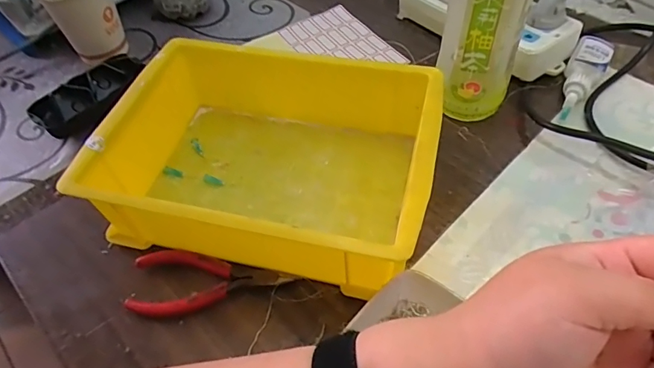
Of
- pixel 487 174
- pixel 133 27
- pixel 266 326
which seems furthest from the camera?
pixel 133 27

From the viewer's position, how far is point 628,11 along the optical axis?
0.501m

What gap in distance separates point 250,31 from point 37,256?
1.078 feet

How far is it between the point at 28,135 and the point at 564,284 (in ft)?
1.631

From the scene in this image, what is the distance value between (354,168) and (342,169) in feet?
0.035

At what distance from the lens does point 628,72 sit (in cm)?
45.8

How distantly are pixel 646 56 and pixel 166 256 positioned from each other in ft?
1.624

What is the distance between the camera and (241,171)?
1.335 feet

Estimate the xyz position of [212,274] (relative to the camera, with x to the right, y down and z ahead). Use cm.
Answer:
(-8.5, 6.7, 34.6)

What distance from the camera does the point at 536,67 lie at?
0.442m

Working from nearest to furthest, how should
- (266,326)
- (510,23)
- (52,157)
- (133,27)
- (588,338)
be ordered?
(588,338) → (266,326) → (510,23) → (52,157) → (133,27)

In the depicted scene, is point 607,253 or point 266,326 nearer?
point 607,253

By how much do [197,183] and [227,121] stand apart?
74mm

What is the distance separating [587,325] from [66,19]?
528 mm

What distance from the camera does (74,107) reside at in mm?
448

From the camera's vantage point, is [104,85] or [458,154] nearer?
[458,154]

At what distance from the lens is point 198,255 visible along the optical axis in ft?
1.127

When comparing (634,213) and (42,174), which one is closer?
(634,213)

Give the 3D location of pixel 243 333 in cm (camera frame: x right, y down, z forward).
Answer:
(-5.8, 10.3, 31.8)

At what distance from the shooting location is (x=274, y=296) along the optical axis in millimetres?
330

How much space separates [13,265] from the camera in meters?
0.368

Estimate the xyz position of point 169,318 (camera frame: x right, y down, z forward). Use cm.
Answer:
(-11.0, 9.4, 32.4)

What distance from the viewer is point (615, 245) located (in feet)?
0.642
